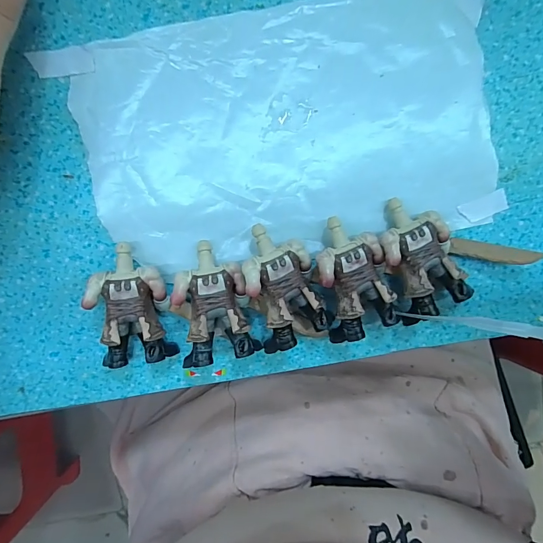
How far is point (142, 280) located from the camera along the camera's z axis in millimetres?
176

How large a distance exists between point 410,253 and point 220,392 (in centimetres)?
22.0

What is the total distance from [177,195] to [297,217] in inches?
2.42

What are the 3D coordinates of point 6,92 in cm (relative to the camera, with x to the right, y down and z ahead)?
(-12.5, -8.4, 17.3)

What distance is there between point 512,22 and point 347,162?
102 millimetres

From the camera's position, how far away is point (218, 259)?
189 millimetres

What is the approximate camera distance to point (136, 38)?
0.170m

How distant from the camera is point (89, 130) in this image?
0.177 m

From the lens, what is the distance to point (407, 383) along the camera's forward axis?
1.059ft

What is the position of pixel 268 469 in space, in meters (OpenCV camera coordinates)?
(-0.002, 0.148, 0.274)

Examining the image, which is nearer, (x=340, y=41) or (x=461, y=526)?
(x=340, y=41)

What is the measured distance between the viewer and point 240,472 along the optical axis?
0.275m

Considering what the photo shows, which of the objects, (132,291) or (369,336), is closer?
(132,291)

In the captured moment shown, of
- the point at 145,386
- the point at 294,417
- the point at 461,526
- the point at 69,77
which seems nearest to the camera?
the point at 69,77

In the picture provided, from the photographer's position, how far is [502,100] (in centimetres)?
18.3

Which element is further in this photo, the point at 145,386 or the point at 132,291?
the point at 145,386

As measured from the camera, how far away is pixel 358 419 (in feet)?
0.938

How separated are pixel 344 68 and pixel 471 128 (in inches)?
2.78

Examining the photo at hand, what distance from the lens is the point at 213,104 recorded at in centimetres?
17.8

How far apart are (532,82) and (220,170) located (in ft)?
0.528

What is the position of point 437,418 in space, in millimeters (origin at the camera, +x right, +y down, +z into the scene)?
(142, 126, 314)

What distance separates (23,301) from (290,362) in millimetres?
143

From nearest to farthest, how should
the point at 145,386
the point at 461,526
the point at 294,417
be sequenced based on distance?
the point at 145,386, the point at 461,526, the point at 294,417
